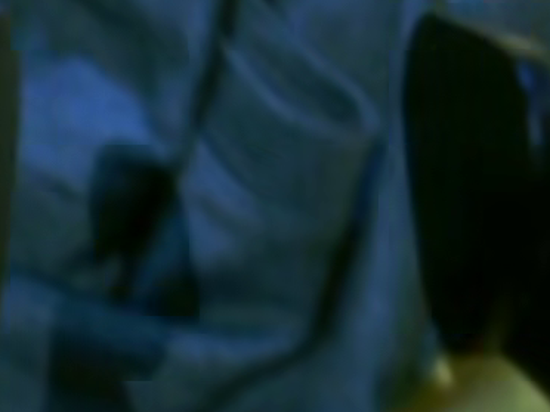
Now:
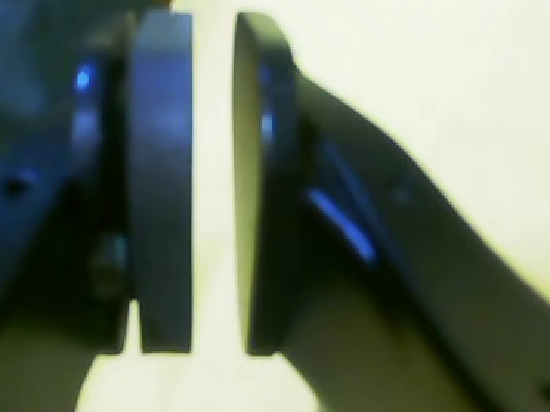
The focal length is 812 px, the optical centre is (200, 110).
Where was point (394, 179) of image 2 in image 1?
on the gripper
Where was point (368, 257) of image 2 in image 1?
on the gripper
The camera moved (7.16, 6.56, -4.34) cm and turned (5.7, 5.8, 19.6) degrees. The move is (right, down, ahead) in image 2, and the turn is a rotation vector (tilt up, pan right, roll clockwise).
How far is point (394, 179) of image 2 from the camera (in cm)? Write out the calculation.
Same point in image 1: it moves with the camera, so can't triangulate
Depth by eye: about 8.6 cm
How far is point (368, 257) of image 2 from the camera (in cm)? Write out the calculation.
Same point in image 1: it moves with the camera, so can't triangulate
Depth by eye: about 7.7 cm
